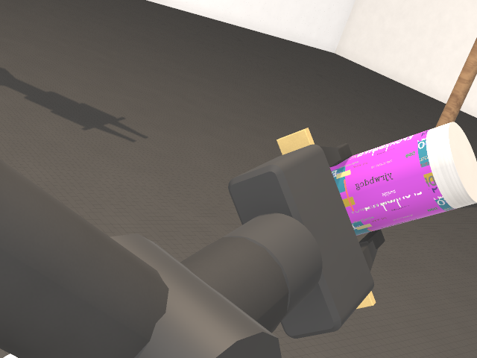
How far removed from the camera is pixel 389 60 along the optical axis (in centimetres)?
404.7

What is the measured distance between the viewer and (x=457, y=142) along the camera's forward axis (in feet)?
1.429

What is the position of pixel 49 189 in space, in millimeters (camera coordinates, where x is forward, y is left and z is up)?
(819, 232, -13)

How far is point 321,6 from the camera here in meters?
4.092

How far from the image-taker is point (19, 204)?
0.680 ft

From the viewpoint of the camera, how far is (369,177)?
44.7 cm

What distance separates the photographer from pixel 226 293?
0.912 ft

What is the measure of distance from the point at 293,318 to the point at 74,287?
0.183 m

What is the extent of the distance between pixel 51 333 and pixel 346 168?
287mm

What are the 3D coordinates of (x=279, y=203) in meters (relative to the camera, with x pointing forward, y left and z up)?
(0.360, -0.022, -0.013)

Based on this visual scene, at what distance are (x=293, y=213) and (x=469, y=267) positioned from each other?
84.6 centimetres

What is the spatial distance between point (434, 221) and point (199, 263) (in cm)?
109.6

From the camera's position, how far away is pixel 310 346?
0.684 metres

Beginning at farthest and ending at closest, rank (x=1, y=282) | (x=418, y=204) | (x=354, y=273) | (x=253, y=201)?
(x=418, y=204), (x=354, y=273), (x=253, y=201), (x=1, y=282)

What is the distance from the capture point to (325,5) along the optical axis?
410.9cm

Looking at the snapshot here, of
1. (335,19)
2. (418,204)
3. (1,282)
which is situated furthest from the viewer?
(335,19)

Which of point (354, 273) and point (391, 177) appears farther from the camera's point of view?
point (391, 177)

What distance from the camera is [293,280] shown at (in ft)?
1.054

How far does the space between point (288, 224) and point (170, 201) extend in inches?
23.14

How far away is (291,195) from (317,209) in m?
0.027

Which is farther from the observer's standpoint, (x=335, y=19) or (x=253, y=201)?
(x=335, y=19)

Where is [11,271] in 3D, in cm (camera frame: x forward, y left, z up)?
(20.3, 6.9, -2.8)
